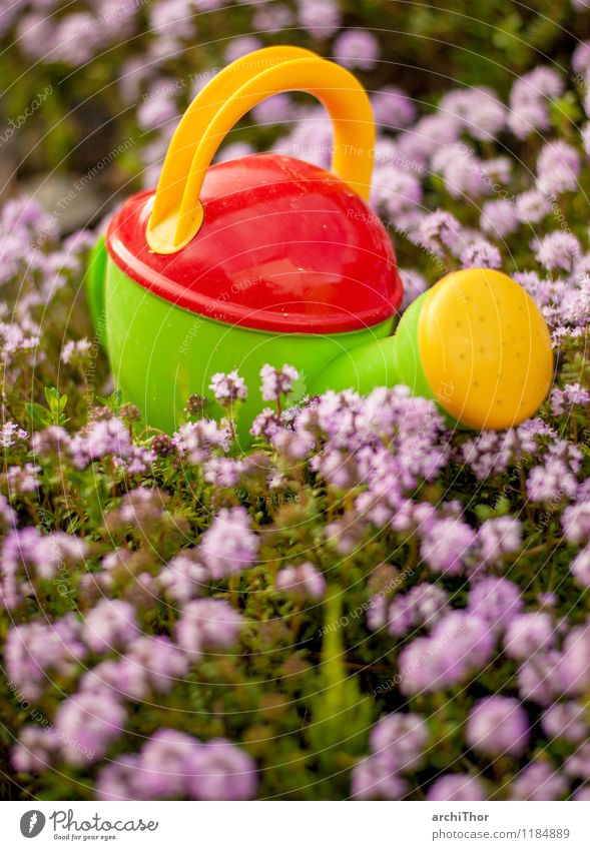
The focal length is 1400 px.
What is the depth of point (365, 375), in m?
0.55
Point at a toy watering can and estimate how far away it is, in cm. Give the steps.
Position in the image: (297, 275)
Edge pixels: (124, 203), (549, 375)
Apparent size = sqrt((549 - 124)^2 + (375 - 203)^2) = 458 px
Real size: about 18.1 cm
Depth = focal length * real size / apparent size = 1400 * 18.1 / 458 = 55.3 cm
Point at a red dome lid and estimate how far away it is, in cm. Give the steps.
Position in the image: (270, 250)
Edge pixels: (106, 234), (395, 264)
Apparent size = sqrt((395 - 106)^2 + (264 - 234)^2) = 291 px
Real size: about 11.5 cm
Depth = focal length * real size / apparent size = 1400 * 11.5 / 291 = 55.3 cm
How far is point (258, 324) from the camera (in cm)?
54.5
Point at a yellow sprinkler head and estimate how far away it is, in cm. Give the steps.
Position in the image: (484, 348)
Edge pixels: (458, 272), (510, 425)
Apparent size = sqrt((510 - 458)^2 + (425 - 272)^2) = 162 px
Real size: about 6.1 cm
Depth = focal length * real size / apparent size = 1400 * 6.1 / 162 = 52.7 cm
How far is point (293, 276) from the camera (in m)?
0.55
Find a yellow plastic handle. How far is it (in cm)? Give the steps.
Position in the image: (236, 104)
Edge pixels: (156, 190), (355, 78)
Apparent size = sqrt((355 - 156)^2 + (190 - 78)^2) = 228 px
Real size: about 9.2 cm
Depth = focal length * real size / apparent size = 1400 * 9.2 / 228 = 56.5 cm
